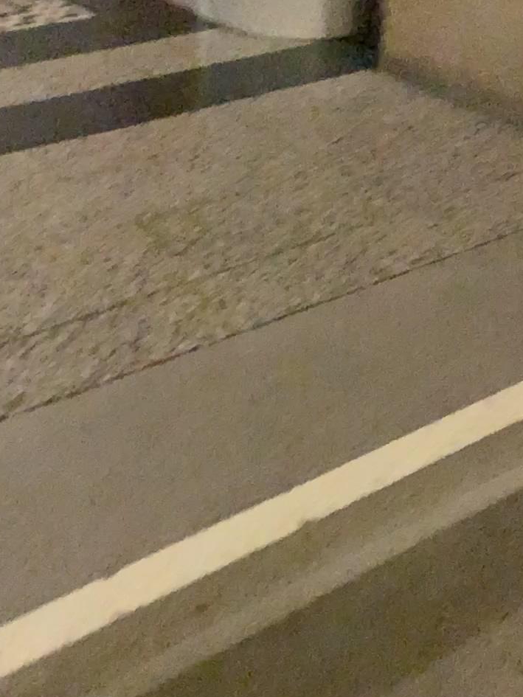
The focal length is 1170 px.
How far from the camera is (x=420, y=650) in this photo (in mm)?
1266

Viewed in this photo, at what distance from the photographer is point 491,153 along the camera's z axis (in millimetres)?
2056

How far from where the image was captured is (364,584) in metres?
1.35

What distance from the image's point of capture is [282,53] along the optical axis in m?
2.54

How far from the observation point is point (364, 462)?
4.15 feet

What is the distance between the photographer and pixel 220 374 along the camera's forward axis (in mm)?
1428

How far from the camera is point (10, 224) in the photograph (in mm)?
1749

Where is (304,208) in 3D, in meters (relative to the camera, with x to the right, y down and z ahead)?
(0.07, -0.22, 1.84)

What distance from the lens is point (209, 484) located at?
124 cm

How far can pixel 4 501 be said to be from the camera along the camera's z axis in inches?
47.4

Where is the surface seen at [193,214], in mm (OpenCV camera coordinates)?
(-106, -208, 1806)

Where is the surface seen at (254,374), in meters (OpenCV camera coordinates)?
(-0.01, 0.03, 1.43)
